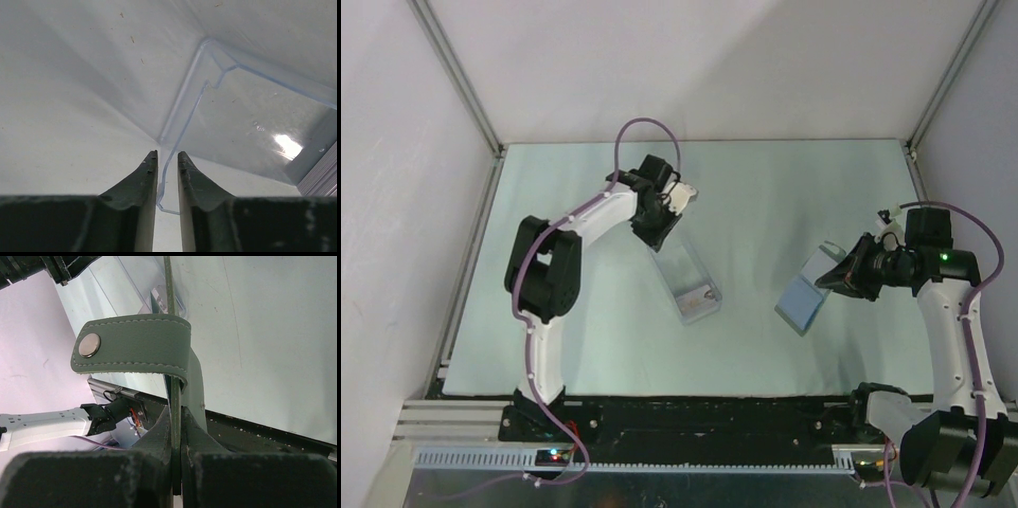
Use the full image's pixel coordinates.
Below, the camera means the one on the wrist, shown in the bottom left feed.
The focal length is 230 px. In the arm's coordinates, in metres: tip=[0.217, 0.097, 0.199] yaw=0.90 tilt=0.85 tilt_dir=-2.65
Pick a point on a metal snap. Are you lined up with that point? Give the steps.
Metal snap: pixel (89, 344)
Where the gripper would land if lowered straight down: (296, 335)
Offset right in the picture ≈ -0.001 m
Offset up in the picture ≈ 0.059 m (measured parallel to the ground, though from here the point appears below the landing spot)
Picture right, in the arm's axes = (cos(yaw), sin(yaw)) = (cos(0.90), sin(0.90)) = (0.622, 0.783)
Picture up, in the arm's axes = (-sin(yaw), cos(yaw)) = (-0.783, 0.622)
Move = offset right · picture right + offset up · picture up = -0.001 · (0.622, 0.783) + 0.059 · (-0.783, 0.622) = (-0.047, 0.036) m
New position = tip + move = (0.217, 0.097) + (-0.047, 0.036) = (0.170, 0.133) m
Length of the move = √((-0.047)² + 0.036²) = 0.059 m
Lined up (within 0.02 m)? 0.059 ≥ 0.02, so no
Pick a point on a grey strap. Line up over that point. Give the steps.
Grey strap: pixel (132, 350)
Where the gripper would land if lowered straight down: (296, 335)
Offset right in the picture ≈ 0.015 m (measured parallel to the ground, though from here the point appears left of the landing spot)
Offset up in the picture ≈ 0.059 m (measured parallel to the ground, though from here the point appears below the landing spot)
Picture right, in the arm's axes = (cos(yaw), sin(yaw)) = (cos(0.90), sin(0.90)) = (0.622, 0.783)
Picture up, in the arm's axes = (-sin(yaw), cos(yaw)) = (-0.783, 0.622)
Move = offset right · picture right + offset up · picture up = 0.015 · (0.622, 0.783) + 0.059 · (-0.783, 0.622) = (-0.037, 0.048) m
New position = tip + move = (0.217, 0.097) + (-0.037, 0.048) = (0.180, 0.145) m
Length of the move = √((-0.037)² + 0.048²) = 0.061 m
Lined up to begin with (within 0.02 m)? 0.061 ≥ 0.02, so no
